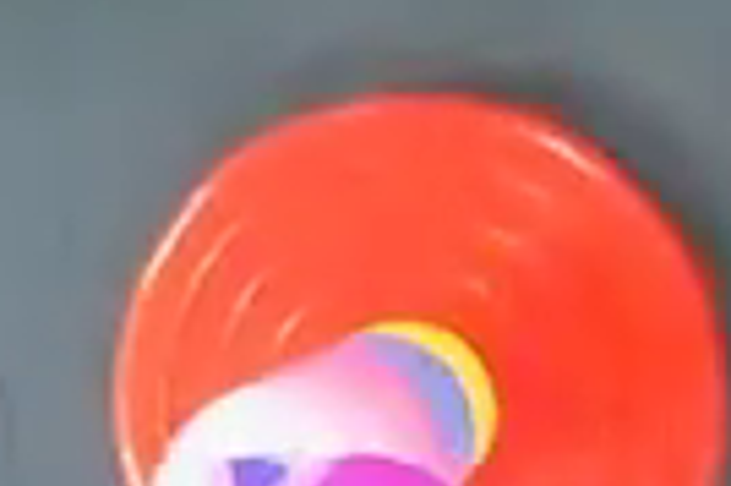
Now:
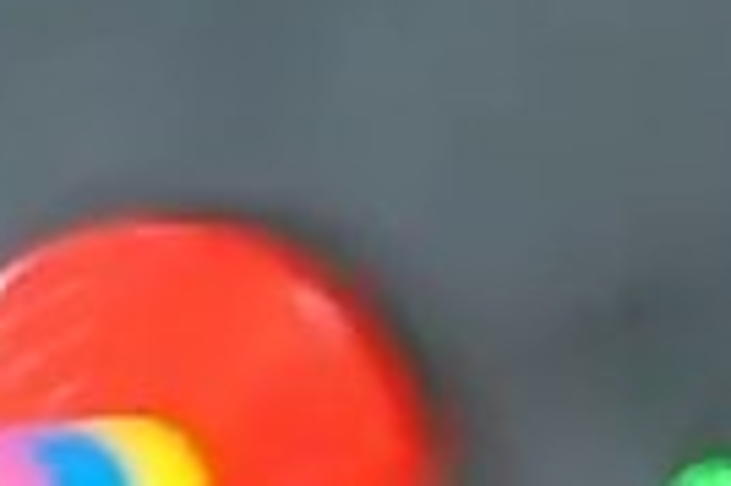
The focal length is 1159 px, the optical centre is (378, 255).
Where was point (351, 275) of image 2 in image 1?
[620, 145]
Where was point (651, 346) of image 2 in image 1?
out of view
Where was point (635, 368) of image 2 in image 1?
out of view
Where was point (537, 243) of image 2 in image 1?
out of view
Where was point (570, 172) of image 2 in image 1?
out of view
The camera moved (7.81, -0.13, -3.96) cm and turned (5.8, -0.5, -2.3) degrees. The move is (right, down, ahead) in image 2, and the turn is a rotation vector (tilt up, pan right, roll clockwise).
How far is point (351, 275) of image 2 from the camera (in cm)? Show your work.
In image 1: (620, 145)
Lens distortion: small
With the camera's turn undone = (620, 145) rotated by (-5.8, 0.5, 2.3) degrees = (631, 272)
Shift in x = 631 − 351 = 280 px
Pixels from centre = 631 − 378 = 253 px
Depth = (focal length × move right − pixels from centre × move ahead) ÷ shift = (1159 × 7.81 − 253 × (-3.96)) ÷ 280 = (9051.79 − (-1001.88)) ÷ 280 = 10053.67 ÷ 280 = 35.9 cm
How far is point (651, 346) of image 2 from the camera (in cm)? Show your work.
In image 1: out of view, so can't triangulate
Depth by eye ≈ 33.8 cm
